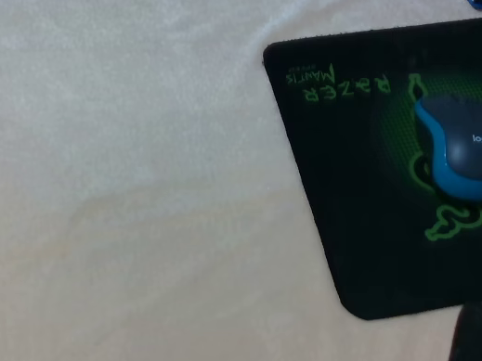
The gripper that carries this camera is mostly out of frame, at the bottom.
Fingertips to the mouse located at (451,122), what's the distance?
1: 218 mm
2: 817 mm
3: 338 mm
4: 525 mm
3
